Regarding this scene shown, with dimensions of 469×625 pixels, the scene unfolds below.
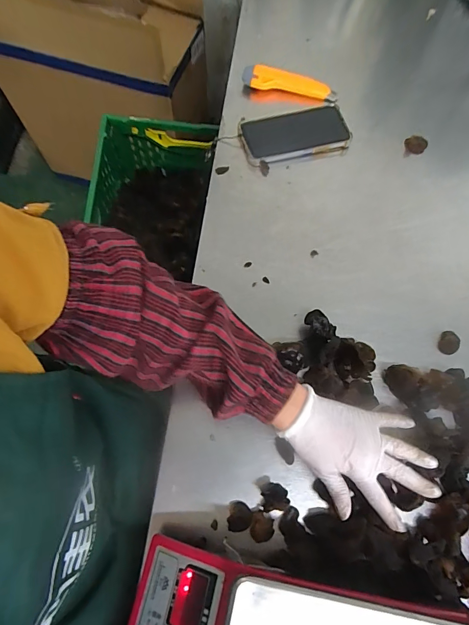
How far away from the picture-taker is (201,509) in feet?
1.255

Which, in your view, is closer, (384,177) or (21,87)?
(384,177)

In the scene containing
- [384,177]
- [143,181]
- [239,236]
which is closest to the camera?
[239,236]

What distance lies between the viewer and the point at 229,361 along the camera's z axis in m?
0.324

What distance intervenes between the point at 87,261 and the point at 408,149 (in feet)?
1.787

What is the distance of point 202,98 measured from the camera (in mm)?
1113

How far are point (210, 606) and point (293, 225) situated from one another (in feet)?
1.485

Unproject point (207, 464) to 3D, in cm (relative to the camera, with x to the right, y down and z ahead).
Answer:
(-3.0, 17.7, 40.4)

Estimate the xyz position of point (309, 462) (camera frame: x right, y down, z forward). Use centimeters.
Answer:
(7.6, 15.2, 34.7)

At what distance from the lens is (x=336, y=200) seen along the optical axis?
54.2cm

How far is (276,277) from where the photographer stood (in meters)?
0.492

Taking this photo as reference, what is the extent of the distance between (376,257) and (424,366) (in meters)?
0.163

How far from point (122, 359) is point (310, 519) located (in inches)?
10.76

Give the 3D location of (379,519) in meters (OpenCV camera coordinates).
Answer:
(0.155, 0.220, 0.357)

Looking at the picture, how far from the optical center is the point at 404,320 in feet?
1.545

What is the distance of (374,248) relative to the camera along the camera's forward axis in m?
0.516

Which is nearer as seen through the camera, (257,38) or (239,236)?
(239,236)

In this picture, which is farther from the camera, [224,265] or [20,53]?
[20,53]

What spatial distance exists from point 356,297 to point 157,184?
0.636 metres

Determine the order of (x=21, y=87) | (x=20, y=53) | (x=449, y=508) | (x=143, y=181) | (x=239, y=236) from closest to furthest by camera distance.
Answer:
(x=449, y=508) < (x=239, y=236) < (x=143, y=181) < (x=20, y=53) < (x=21, y=87)

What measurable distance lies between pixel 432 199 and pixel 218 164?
1.093 ft

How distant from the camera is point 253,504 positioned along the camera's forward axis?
0.385 m

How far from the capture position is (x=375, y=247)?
1.697 feet
